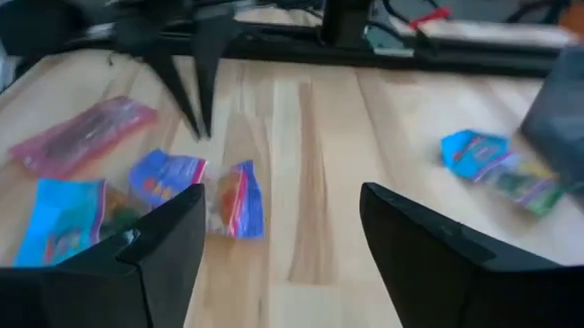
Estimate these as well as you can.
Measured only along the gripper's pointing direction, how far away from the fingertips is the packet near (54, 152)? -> 14.4 centimetres
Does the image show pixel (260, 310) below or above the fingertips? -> Below
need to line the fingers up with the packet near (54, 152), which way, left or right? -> Left
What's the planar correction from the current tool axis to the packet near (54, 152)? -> Left: 17.6 centimetres and down: 4.2 centimetres
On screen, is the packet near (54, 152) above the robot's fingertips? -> Yes
